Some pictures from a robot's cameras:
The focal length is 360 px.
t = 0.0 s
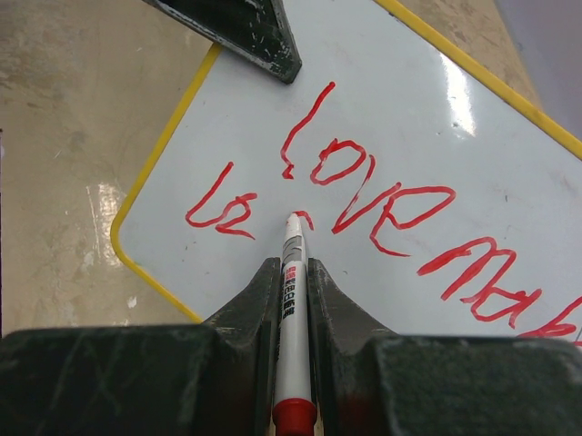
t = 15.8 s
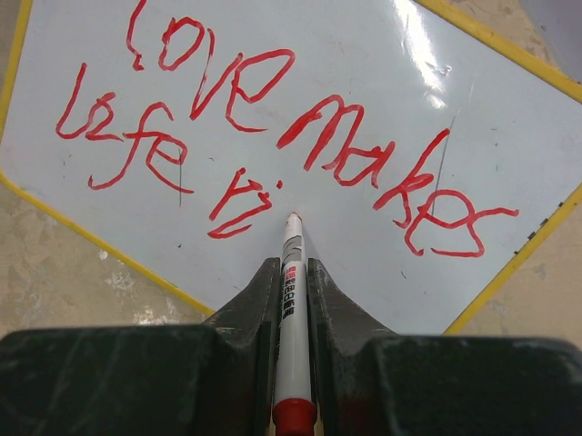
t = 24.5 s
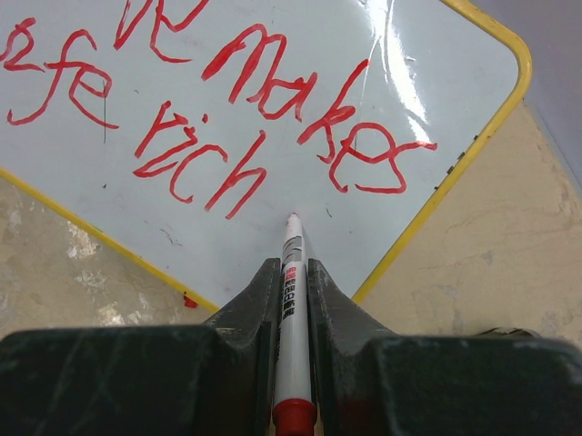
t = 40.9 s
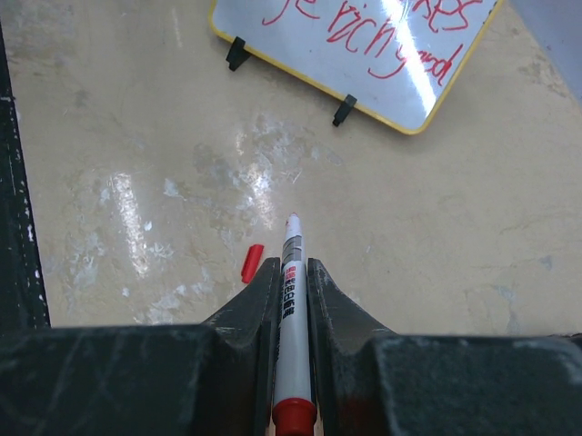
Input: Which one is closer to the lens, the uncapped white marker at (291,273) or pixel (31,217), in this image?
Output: The uncapped white marker at (291,273).
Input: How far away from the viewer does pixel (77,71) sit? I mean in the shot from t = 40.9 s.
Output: 423 mm.
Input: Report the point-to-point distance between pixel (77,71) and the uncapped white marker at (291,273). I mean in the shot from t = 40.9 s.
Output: 440 mm.
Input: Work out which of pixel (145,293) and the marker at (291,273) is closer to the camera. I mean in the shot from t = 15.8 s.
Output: The marker at (291,273).
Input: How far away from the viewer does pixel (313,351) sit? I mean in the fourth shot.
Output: 97 mm.
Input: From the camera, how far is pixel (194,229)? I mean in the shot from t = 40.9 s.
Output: 378 mm.
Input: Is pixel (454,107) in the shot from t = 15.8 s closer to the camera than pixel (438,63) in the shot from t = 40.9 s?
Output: Yes.
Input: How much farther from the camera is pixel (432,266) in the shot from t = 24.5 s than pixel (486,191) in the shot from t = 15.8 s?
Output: 238 mm.
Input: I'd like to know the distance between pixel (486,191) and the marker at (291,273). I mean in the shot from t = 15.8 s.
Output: 109 mm.
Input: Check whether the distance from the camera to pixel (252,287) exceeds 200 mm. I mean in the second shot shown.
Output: No.
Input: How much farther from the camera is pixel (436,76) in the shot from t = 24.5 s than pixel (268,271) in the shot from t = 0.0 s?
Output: 45 mm.
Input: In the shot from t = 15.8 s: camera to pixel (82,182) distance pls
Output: 210 mm.
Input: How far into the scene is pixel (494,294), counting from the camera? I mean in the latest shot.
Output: 392 mm.
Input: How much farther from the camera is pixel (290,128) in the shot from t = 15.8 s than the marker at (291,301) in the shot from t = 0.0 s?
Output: 65 mm.
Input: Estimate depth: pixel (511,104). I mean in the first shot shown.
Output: 169 mm.
